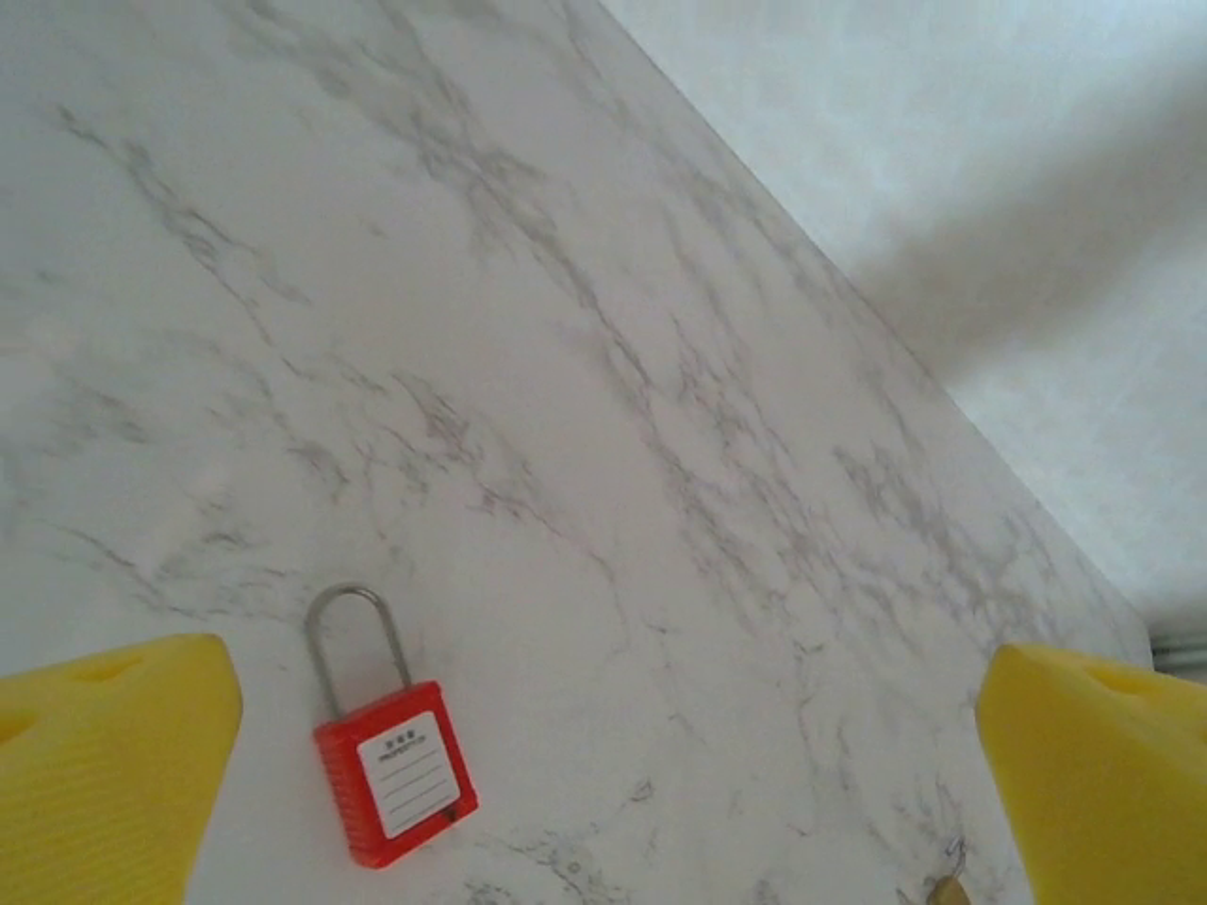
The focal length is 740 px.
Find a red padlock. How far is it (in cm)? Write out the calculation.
Location: (391, 753)
Endpoints: (335, 587), (420, 843)
Size in pixels = √((420 - 335)² + (843 - 587)²) = 270 px
Physical size ≈ 8.8 cm
Depth = focal length × physical size / size in pixels = 740 × 8.8 / 270 = 24.1 cm
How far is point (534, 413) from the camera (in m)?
0.341
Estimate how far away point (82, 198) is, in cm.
24.4
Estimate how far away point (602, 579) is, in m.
0.336
